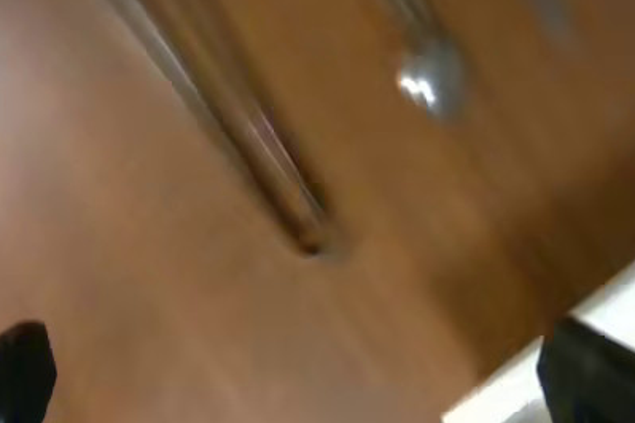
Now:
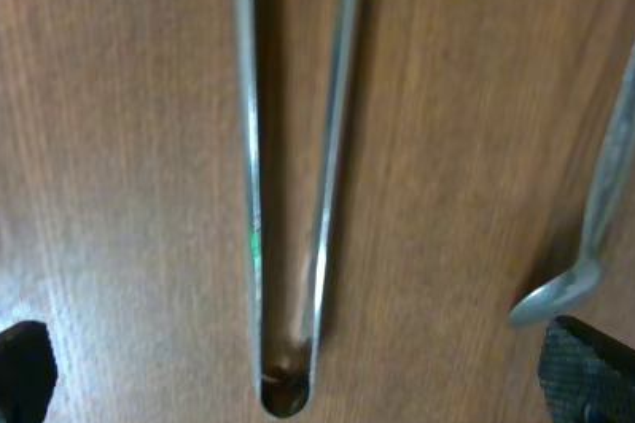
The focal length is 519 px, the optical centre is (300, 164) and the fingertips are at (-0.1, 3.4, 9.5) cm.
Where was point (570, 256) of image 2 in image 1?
[416, 48]
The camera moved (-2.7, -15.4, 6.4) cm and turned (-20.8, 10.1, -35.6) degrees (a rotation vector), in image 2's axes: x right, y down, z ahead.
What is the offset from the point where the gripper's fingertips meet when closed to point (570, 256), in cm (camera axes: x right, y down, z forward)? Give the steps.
Same point in image 1: (416, 48)
Lens distortion: small
With the camera's turn undone = (416, 48) rotated by (20.8, -10.1, 35.6) degrees = (446, -79)
Shift in y = -79 − 256 = -335 px
Pixels from centre = -79 − 164 = -243 px
Depth = (focal length × move down − pixels from centre × move ahead) ÷ shift = (519 × (-15.4) − (-243) × 6.4) ÷ (-335) = (-7992.6 − (-1555.2)) ÷ (-335) = -6437.4 ÷ (-335) = 19.2 cm
Right of the camera = (x − centre x) × depth ÷ focal length = (570 − 300) × 19.2 ÷ 519 = 10.0 cm
Down from the camera = (y − centre y) × depth ÷ focal length = (256 − 164) × 19.2 ÷ 519 = 3.4 cm
Offset = (right, down, depth) − fingertips = (10.0, 3.4, 19.2) − (-0.1, 3.4, 9.5) = (10.1, 0.0, 9.7) cm
If I closed now, would that point be between the fingertips? no
